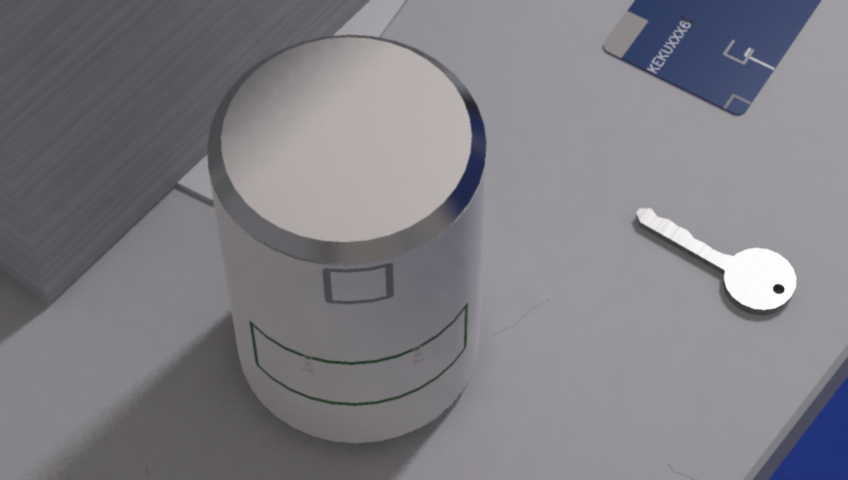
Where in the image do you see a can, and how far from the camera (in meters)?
[352,234], 0.519 meters

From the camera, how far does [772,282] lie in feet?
2.084

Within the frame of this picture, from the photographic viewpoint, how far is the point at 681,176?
26.04 inches

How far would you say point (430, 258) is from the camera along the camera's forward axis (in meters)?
0.531

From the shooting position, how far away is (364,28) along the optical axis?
69.2cm

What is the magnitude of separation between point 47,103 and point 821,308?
24.6 centimetres

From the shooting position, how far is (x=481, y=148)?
537 millimetres

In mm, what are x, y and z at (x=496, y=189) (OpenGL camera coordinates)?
(23, 16, -659)

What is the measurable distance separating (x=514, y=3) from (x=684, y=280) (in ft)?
0.402

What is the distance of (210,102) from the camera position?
0.646m

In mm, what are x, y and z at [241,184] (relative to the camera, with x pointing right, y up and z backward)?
(-47, 14, -527)

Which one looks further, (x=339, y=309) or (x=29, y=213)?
(x=29, y=213)

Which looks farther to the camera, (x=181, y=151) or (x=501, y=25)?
(x=501, y=25)

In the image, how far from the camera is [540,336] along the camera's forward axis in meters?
0.629

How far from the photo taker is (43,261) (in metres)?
0.617

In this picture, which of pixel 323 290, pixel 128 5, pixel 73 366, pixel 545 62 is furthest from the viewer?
pixel 545 62

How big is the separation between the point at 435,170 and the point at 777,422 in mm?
152

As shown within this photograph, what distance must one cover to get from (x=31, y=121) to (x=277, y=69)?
74 mm
